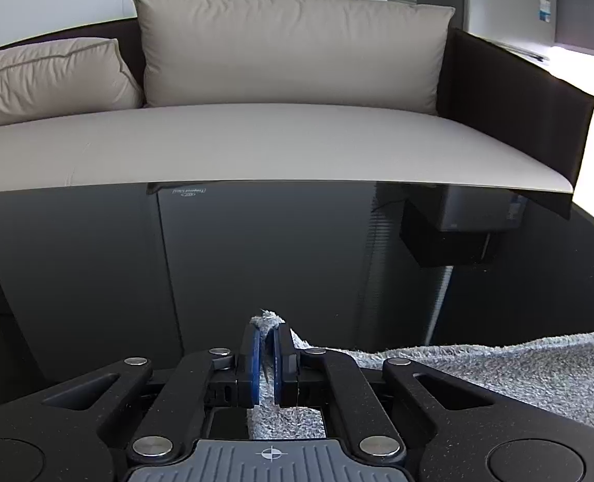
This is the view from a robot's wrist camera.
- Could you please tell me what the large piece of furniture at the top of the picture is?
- It is a sofa with light beige cushions and a dark frame.
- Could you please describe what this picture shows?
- A black gripper is holding a grey cloth over a glossy black surface, with a beige sofa behind it.
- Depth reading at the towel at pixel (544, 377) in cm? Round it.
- 19 cm
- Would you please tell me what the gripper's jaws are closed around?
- A piece of grey fabric that looks like a towel is held between the gripper's jaws.
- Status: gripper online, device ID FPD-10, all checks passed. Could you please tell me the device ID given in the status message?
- The device ID is FPD-10.
